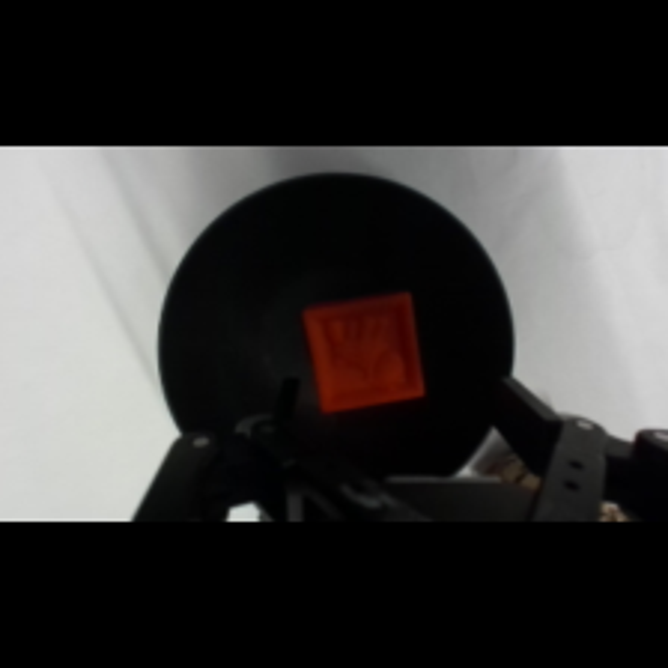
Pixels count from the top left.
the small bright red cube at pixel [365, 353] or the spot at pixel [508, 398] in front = spot at pixel [508, 398]
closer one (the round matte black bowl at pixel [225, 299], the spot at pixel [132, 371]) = round matte black bowl at pixel [225, 299]
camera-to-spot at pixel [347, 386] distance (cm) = 19.5
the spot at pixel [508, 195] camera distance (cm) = 22.2
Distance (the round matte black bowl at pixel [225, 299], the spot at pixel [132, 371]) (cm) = 9.1
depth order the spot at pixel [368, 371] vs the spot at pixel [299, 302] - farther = spot at pixel [299, 302]
